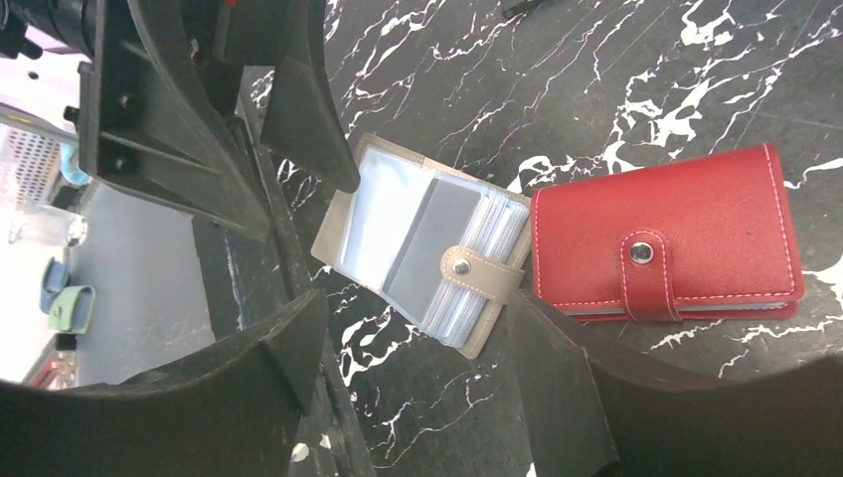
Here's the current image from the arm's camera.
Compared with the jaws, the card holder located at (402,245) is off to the left.
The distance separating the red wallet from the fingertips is 11.3 cm.
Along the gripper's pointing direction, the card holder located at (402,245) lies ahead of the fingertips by 10.6 cm.
